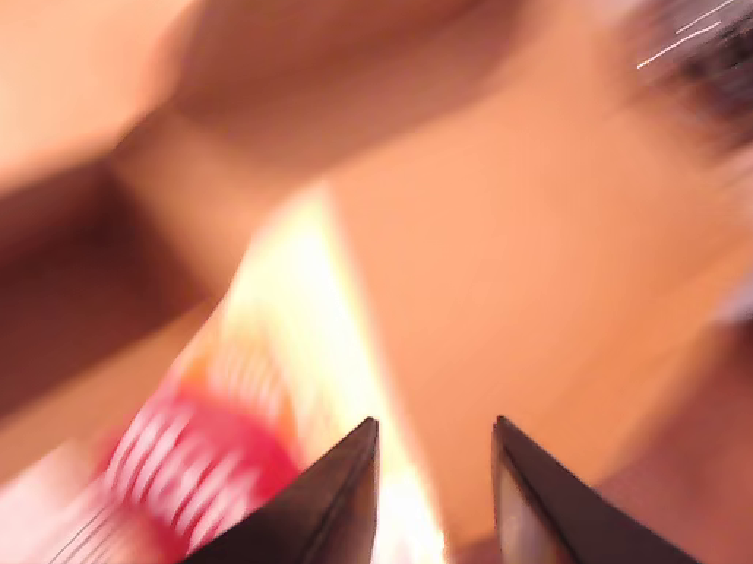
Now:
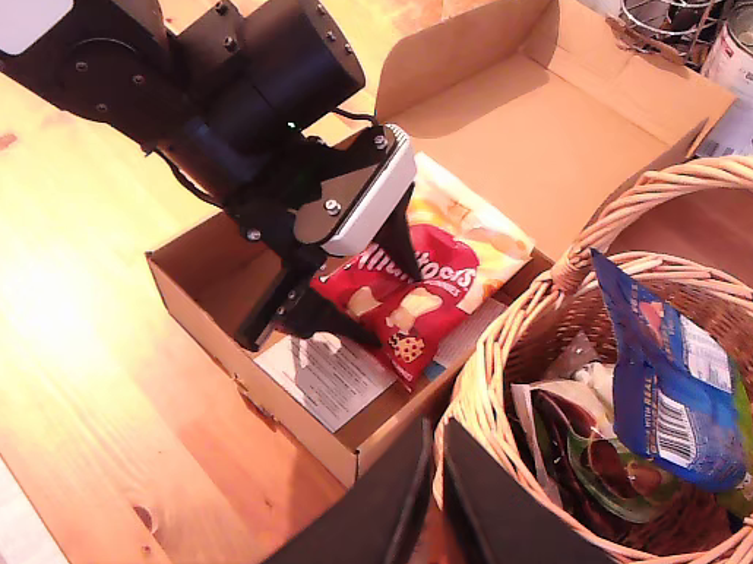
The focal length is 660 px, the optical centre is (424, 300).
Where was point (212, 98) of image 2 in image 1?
moved
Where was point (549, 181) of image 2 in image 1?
[455, 340]
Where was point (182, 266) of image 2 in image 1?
out of view
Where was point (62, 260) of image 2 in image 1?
out of view
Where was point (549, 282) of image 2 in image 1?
out of view
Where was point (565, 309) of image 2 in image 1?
out of view
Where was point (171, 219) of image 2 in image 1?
out of view
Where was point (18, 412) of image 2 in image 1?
out of view
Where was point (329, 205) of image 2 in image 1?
out of view
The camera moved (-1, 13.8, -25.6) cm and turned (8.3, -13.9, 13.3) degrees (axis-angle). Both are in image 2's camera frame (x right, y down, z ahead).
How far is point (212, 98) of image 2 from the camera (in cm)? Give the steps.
Match in image 1: it moved, so can't triangulate
Depth by eye ≈ 30.5 cm
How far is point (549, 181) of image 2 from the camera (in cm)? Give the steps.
Match in image 1: (455, 340)
Lens distortion: small
With the camera's turn undone = (455, 340) rotated by (-8.3, 13.9, -13.3) degrees = (642, 413)
Parallax in y = 413 - 181 = 232 px
Pixels from centre = 413 - 300 = 113 px
Depth = (focal length · move down - pixels from centre · move ahead) / parallax = (660 · 13.8 - 113 · (-25.6)) / 232 = (9108 - (-2892.8)) / 232 = 12000.8 / 232 = 51.7 cm
